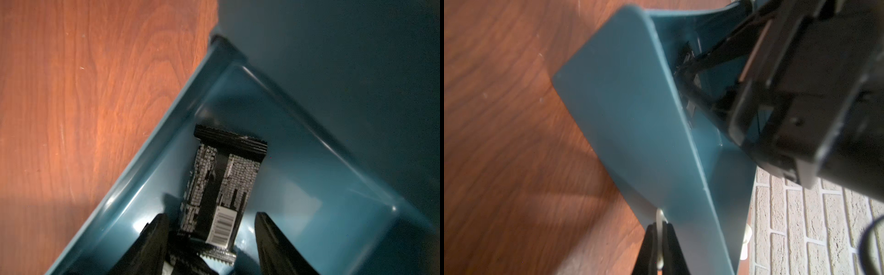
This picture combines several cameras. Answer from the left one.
Q1. in gripper-cam coordinates, is the black cookie packet at (224, 181) an up move or a down move? Reply in plain English.
A1. In the picture, up.

Q2. right shift needed to reach the drawer at (297, 167)? True or false?
A2. True.

Q3. Which vertical adjustment, up or down in the camera picture, aims the jaws straight at the drawer at (297, 167)? Reply in plain English.
A3. In the picture, up.

Q4. Suppose you drive the end effector forward by 1.6 cm. Would you still come up short of the drawer at (297, 167)? True or false?
A4. True.

Q5. The black cookie packet at (224, 181) — how far ahead of the fingertips along the approach axis? Reply in plain English.
A5. About 2.1 cm, forward only.

